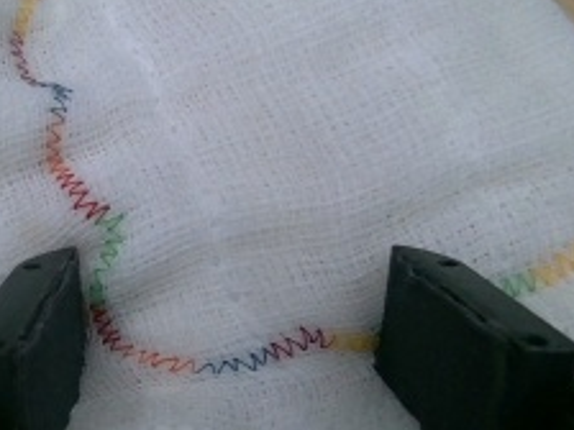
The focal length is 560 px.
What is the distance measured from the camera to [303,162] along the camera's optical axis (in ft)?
0.355

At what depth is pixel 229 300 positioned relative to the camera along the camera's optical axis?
0.317 feet

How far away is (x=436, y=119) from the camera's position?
0.379ft

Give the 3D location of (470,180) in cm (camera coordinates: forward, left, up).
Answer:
(11.1, -3.3, 0.6)

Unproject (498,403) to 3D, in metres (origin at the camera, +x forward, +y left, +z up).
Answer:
(0.071, -0.025, -0.023)

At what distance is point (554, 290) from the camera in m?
0.106

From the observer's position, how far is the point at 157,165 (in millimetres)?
102

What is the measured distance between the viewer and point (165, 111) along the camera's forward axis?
0.358ft

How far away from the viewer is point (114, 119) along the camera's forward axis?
0.106m

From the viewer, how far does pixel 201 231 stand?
9.8cm

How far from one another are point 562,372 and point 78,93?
93 millimetres

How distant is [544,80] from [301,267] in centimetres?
6.6

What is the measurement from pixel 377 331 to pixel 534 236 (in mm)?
33

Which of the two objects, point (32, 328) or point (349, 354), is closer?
point (32, 328)

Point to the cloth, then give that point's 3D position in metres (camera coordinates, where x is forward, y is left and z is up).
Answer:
(285, 159), at (0.108, 0.001, 0.010)

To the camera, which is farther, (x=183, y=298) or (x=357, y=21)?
(x=357, y=21)

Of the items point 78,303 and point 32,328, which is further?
point 78,303
